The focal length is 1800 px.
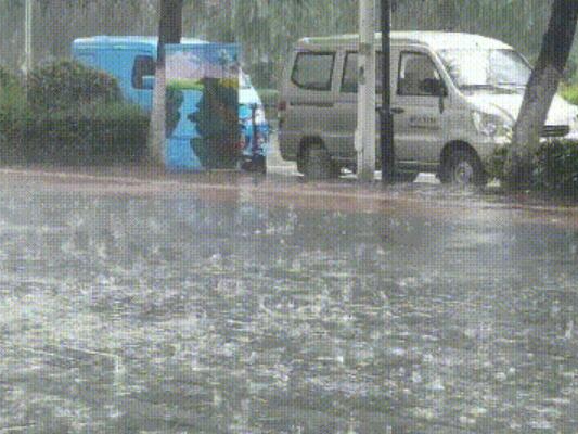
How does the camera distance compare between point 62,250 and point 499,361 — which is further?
point 62,250

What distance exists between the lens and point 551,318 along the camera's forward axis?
12146 millimetres

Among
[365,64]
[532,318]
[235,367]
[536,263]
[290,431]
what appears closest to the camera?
[290,431]

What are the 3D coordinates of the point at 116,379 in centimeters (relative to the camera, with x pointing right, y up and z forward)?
(-92, -86, 961)

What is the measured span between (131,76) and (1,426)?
26896mm

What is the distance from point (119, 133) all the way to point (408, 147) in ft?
18.9

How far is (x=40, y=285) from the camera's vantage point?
13.8m

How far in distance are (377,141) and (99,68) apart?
7597 millimetres

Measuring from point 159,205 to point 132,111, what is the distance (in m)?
7.67

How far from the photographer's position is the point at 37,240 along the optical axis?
17.6 m

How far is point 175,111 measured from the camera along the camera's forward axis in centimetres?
2834

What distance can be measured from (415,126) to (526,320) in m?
13.4

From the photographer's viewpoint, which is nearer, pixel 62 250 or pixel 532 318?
pixel 532 318

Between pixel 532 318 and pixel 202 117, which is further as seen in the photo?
pixel 202 117

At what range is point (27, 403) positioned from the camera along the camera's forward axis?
8875 millimetres

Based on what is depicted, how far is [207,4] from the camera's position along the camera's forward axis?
50.5m

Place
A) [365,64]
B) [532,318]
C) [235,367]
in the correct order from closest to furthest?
[235,367] → [532,318] → [365,64]

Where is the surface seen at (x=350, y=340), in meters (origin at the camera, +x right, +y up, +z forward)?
(0.38, -0.75, 11.06)

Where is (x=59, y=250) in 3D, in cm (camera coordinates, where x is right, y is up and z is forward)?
(-212, -30, 1664)

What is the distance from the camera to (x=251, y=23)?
49632 millimetres

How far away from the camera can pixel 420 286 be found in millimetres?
13815

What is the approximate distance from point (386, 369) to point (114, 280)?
4655mm

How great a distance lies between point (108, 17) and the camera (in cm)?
5910
